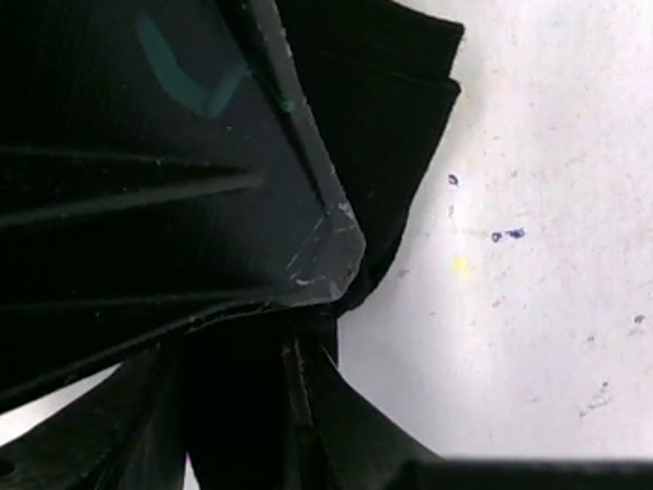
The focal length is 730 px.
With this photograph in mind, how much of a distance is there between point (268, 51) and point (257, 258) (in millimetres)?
33

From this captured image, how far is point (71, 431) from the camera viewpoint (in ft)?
0.283

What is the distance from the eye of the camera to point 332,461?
0.077m

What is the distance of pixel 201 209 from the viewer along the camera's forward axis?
9.4 centimetres

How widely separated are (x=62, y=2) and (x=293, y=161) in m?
0.041

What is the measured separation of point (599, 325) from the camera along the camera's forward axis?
0.513 ft

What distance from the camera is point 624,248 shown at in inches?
5.90

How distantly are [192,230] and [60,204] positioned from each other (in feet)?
0.066

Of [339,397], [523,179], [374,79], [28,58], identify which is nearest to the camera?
[28,58]

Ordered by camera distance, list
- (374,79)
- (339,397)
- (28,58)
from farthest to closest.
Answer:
(374,79), (339,397), (28,58)

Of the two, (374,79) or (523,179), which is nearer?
(374,79)

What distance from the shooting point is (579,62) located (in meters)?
0.137

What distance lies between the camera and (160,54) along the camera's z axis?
0.079m

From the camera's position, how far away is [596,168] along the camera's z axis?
14.4cm

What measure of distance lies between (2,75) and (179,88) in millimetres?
21

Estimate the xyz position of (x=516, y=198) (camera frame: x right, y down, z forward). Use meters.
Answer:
(0.037, -0.009, 0.146)

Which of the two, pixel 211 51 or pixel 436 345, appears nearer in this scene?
pixel 211 51

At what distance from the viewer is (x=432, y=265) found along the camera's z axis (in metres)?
0.152

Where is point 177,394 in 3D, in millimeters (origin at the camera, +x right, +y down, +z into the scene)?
(-27, 27, 130)

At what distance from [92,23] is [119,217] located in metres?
0.024

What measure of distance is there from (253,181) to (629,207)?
0.084 m

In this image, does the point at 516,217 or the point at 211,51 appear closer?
the point at 211,51

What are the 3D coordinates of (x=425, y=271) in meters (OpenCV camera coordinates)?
(0.020, 0.005, 0.153)
